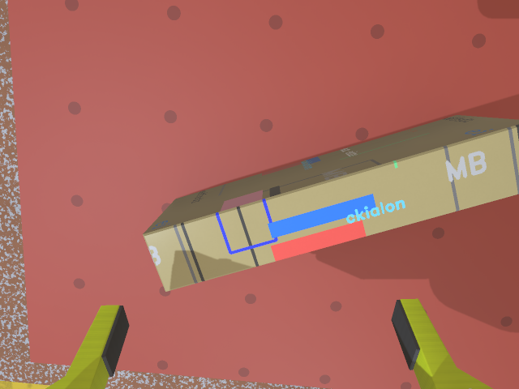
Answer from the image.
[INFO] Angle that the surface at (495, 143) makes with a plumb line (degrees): 90 deg
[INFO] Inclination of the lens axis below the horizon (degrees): 76 deg
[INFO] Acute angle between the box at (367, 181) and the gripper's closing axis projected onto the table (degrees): 16 deg
